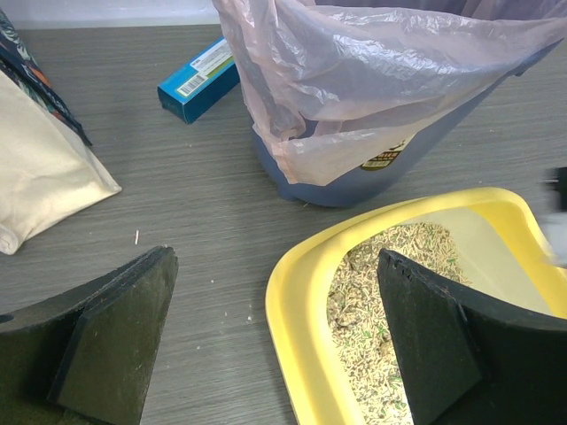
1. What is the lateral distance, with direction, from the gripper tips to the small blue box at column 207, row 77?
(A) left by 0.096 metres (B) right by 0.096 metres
A
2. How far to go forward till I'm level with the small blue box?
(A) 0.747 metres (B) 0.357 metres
B
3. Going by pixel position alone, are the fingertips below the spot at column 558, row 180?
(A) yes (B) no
A
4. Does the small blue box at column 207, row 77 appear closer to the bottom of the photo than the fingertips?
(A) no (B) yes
A
